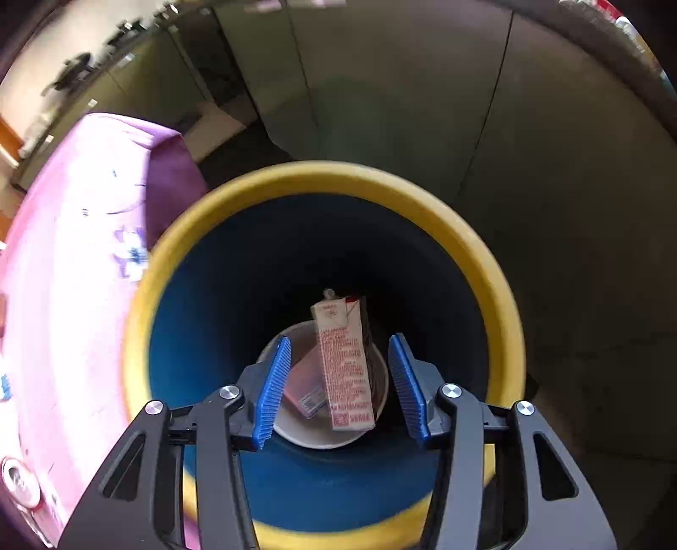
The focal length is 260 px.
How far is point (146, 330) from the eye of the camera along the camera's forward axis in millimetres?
148

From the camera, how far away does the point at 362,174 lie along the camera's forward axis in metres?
0.16

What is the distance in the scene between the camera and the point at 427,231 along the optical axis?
0.15 metres

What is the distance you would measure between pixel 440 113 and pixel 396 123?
4.20 inches

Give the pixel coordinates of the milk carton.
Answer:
(345, 360)

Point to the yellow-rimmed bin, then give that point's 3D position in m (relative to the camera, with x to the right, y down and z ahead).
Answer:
(478, 254), at (0.082, -0.014, 0.135)

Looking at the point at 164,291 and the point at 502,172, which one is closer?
the point at 164,291

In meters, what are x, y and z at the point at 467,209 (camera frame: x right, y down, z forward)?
(0.233, -0.124, 0.410)

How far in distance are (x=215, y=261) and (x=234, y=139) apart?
122.7 centimetres

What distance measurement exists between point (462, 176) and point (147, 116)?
1.74 metres

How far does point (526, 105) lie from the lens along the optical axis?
18.1 centimetres

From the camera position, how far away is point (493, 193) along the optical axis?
331mm

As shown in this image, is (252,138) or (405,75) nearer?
(405,75)

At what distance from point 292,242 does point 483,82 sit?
0.29m

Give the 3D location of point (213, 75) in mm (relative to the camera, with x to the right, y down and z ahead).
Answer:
(-554, -919, 813)

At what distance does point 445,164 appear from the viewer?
1.228 ft

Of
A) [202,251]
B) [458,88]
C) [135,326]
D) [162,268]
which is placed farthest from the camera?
[458,88]

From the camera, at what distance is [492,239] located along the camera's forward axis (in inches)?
16.05

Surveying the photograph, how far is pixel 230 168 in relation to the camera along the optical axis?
1.05 metres
